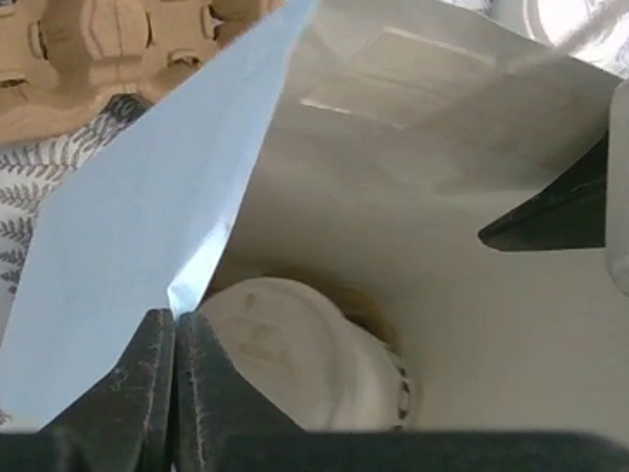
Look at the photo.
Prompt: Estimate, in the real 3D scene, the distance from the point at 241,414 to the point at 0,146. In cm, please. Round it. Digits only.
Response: 36

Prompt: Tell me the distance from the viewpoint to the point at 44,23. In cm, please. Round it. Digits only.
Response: 40

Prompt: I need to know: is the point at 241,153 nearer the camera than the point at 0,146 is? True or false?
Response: True

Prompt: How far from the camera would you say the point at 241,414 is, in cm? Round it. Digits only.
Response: 9

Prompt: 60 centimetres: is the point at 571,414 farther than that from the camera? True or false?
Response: False

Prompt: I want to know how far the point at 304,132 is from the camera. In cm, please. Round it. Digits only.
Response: 26

